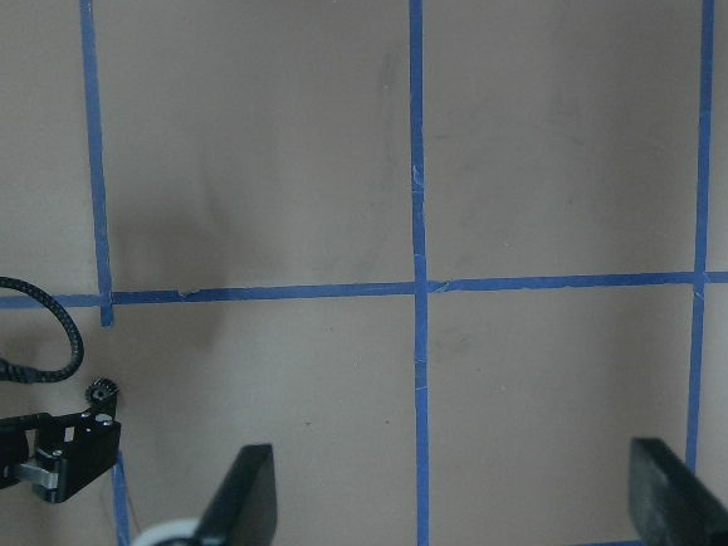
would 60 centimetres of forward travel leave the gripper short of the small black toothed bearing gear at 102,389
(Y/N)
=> N
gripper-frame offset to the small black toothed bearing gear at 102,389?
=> left 25.0 centimetres, down 8.9 centimetres and forward 28.9 centimetres
